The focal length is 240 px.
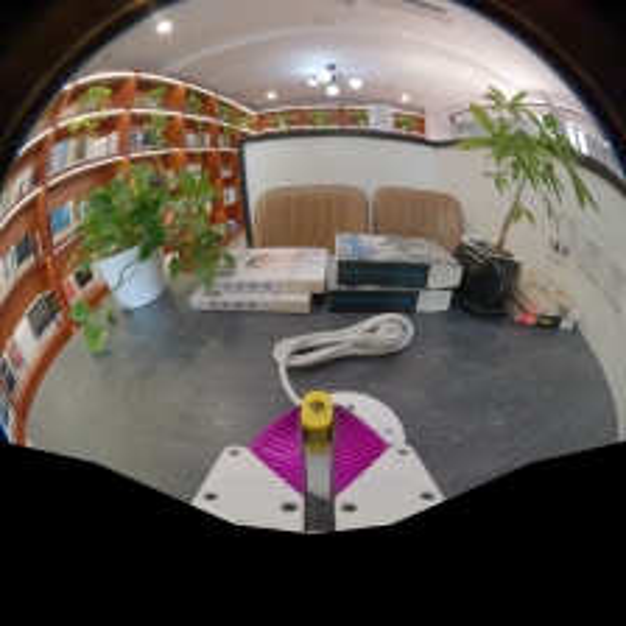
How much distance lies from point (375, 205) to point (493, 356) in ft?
2.362

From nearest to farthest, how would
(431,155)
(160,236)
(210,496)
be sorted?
(210,496), (160,236), (431,155)

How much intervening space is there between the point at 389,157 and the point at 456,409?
1.368 metres

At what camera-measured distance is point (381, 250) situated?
372mm

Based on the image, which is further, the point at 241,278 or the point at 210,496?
the point at 241,278

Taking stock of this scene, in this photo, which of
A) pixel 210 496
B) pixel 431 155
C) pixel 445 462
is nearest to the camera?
pixel 210 496

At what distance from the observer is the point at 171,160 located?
177.3cm

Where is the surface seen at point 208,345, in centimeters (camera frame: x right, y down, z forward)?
(-15.2, 4.7, 32.8)

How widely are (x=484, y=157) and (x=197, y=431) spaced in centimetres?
123.0

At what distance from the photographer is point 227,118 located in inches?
97.20

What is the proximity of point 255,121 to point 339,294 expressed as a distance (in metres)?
4.908

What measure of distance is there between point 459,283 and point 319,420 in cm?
36.2

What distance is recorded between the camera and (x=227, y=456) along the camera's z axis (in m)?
0.088

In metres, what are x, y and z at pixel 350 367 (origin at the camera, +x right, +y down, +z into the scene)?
(0.044, 0.066, 0.286)

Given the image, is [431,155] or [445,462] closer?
[445,462]

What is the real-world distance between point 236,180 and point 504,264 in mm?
3995

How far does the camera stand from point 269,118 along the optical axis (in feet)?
11.476

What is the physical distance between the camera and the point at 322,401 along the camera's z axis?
0.135 metres

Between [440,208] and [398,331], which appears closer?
[398,331]

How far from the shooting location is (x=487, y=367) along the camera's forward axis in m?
0.262

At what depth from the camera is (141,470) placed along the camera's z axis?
158 millimetres

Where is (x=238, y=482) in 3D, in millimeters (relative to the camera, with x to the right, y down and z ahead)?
(-28, 65, 73)

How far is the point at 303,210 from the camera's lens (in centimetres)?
81.2
